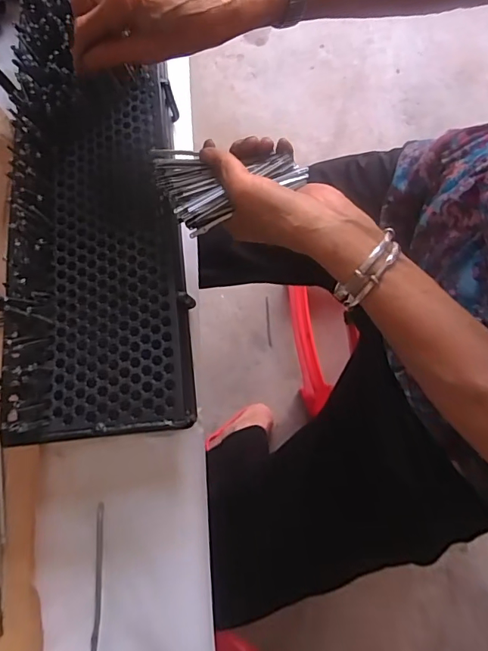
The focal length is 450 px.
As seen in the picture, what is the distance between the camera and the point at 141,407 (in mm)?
374

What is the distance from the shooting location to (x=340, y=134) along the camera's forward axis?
1.148 meters

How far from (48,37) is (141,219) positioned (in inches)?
7.33

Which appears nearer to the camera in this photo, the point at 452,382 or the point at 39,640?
the point at 452,382

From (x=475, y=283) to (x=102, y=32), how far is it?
14.14 inches

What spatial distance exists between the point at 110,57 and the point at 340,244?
0.743ft

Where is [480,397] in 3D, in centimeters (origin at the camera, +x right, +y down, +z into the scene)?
(14.4, 3.3, 31.8)

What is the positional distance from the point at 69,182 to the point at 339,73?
93.8cm

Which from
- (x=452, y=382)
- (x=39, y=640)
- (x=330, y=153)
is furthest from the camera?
(x=330, y=153)

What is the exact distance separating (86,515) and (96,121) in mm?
345

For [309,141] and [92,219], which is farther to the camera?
[309,141]

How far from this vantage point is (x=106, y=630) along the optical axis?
1.464ft

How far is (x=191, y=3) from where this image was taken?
0.883 ft

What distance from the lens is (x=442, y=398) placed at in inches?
13.04

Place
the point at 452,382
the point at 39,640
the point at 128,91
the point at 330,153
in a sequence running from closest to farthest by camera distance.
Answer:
the point at 452,382 → the point at 128,91 → the point at 39,640 → the point at 330,153

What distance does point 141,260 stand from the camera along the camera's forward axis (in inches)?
14.84

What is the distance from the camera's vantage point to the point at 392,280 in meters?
0.315

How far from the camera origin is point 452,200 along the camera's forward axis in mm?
406

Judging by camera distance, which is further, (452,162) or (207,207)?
(452,162)

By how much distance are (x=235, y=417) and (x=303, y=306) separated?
10.51 inches

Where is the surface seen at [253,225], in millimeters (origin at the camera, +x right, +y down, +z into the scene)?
(6, -81, 341)

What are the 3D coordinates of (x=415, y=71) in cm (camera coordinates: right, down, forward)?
(44.3, -65.3, 104.4)

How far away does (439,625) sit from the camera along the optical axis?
1055mm
